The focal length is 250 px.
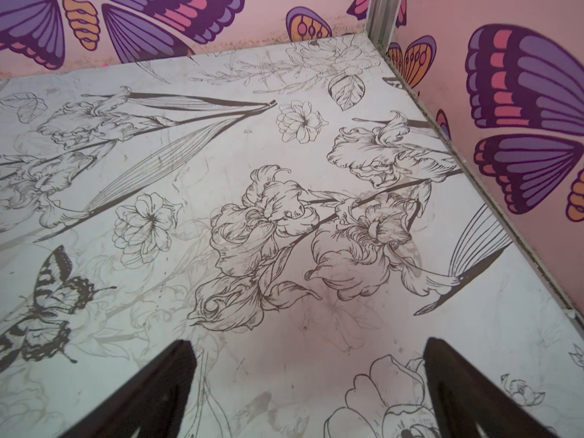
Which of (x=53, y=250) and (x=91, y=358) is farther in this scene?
(x=53, y=250)

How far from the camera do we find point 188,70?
0.33 meters

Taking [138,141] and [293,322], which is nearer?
[293,322]

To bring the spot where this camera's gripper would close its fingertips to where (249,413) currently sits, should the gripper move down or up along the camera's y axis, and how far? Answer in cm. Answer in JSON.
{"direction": "down", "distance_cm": 5.9}

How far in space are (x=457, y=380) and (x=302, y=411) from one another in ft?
0.35

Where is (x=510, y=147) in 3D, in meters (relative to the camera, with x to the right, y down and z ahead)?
(0.218, -0.067, 0.230)

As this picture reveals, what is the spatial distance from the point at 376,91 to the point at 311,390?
0.970 feet

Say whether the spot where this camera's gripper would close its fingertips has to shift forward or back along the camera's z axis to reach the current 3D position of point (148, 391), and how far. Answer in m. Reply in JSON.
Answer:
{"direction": "back", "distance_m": 0.021}

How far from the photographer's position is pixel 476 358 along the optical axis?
158 mm

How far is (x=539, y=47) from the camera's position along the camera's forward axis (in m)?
0.19

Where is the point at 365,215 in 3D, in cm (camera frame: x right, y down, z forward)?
(6.6, -0.3, 21.3)

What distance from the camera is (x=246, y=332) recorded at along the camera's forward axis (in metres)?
0.17

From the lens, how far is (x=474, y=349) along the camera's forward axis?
0.526ft

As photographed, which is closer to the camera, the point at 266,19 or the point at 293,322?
the point at 293,322

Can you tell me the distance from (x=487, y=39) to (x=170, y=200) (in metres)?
0.34

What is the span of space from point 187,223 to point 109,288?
0.07 meters

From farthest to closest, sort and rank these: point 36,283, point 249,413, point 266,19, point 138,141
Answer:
point 266,19 > point 138,141 > point 36,283 > point 249,413

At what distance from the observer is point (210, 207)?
0.732 ft

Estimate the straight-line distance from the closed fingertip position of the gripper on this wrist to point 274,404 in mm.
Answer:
82

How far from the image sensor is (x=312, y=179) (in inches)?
9.22

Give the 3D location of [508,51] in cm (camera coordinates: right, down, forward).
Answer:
(20.2, -14.5, 21.3)

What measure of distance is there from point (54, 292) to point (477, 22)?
0.44 metres

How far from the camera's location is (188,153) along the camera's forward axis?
0.26 metres

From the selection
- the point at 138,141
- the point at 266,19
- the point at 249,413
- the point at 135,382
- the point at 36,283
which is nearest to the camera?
the point at 135,382

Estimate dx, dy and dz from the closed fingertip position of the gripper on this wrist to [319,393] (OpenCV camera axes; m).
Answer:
(0.010, 0.052, 0.058)

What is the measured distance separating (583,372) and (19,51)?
0.65 meters

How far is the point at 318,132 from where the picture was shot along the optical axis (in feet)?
0.87
